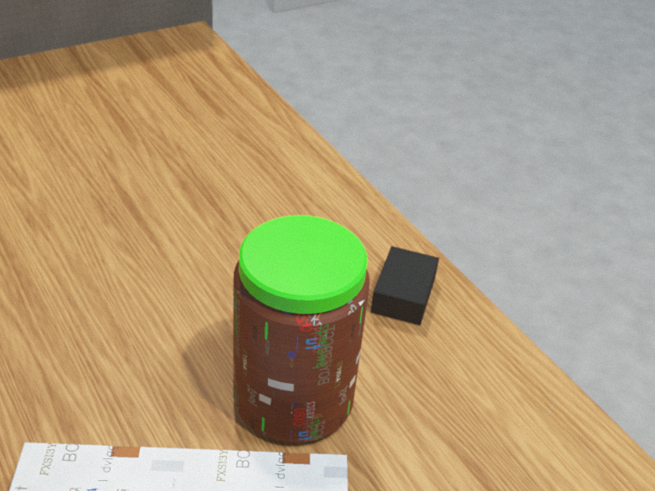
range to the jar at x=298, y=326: 51.1 cm
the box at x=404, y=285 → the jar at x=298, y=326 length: 19.1 cm
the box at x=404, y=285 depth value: 68.4 cm
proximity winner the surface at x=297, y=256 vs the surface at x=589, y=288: The surface at x=297, y=256
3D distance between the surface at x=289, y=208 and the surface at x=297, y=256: 26.5 cm
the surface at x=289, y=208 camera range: 78.9 cm
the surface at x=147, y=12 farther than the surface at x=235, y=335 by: 46.2 cm
